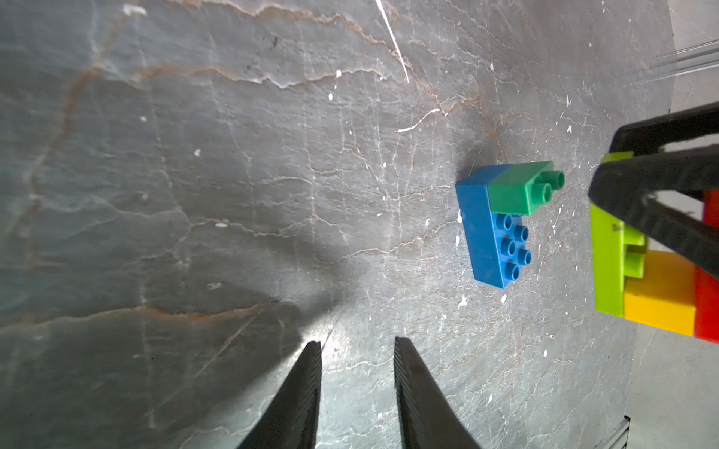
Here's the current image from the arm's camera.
Suppose a half-photo thumbnail must exclude the blue studded plastic brick at (491, 233). Which half, left or right, should it show?

Left.

Which side of centre would the small dark green studded brick at (519, 190) appear on in a copy of this photo wrongly mirrored left-to-right once, right or left?

Left.

Turning the photo 90 degrees so its right edge becomes the bottom, would the blue studded plastic brick at (491, 233) be above or below the gripper?

Below.

